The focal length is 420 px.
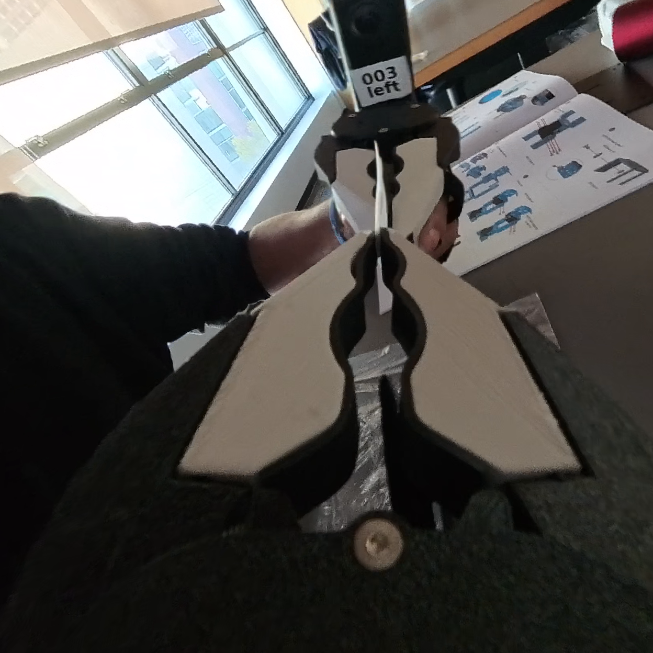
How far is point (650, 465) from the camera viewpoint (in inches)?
2.39

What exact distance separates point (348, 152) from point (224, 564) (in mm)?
238

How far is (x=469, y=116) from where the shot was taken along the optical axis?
1.833ft

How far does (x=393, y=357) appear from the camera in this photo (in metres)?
0.336

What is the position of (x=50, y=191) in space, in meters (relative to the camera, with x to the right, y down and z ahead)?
(-1.038, -0.537, 1.730)

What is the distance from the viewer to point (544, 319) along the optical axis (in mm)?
269

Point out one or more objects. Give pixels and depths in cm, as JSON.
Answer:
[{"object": "open manual", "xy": [561, 164], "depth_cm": 36.5}, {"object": "bag", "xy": [379, 199], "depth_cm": 14.9}]

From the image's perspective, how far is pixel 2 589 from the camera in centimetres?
32.5

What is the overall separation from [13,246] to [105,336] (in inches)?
4.05

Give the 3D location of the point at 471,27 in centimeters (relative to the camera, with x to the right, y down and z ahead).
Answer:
(37.8, -78.1, 96.7)

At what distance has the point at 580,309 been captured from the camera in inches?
10.07

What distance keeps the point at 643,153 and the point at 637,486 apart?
14.75 inches

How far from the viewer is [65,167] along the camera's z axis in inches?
81.52

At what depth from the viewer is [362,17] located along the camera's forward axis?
0.229m
